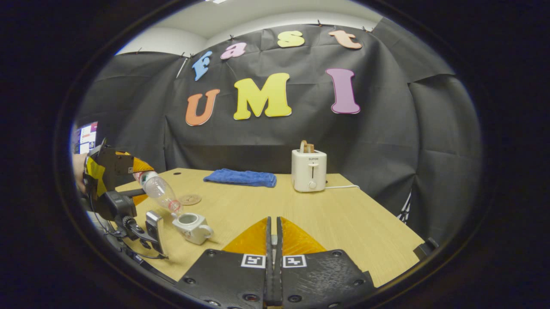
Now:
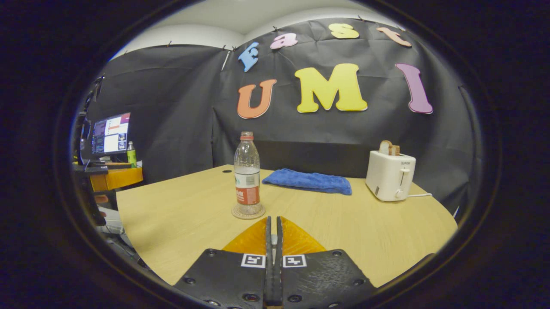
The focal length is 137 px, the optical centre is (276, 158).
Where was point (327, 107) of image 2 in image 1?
[257, 114]
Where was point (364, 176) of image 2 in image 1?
[290, 172]
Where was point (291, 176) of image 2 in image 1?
[227, 174]
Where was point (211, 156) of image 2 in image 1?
[164, 161]
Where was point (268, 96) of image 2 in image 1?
[211, 105]
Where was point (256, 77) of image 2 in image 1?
[204, 86]
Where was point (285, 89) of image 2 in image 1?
[226, 98]
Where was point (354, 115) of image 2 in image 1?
[280, 120]
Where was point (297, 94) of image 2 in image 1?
[234, 103]
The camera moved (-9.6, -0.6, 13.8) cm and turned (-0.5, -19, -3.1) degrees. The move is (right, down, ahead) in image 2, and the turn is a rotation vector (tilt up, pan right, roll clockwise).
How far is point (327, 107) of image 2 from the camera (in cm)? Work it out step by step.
Match in image 1: (257, 114)
Lens distortion: too large to triangulate
Estimated depth ≈ 59.6 cm
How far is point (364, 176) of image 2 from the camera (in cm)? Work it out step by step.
Match in image 1: (290, 172)
Lens distortion: too large to triangulate
Estimated depth ≈ 54.9 cm
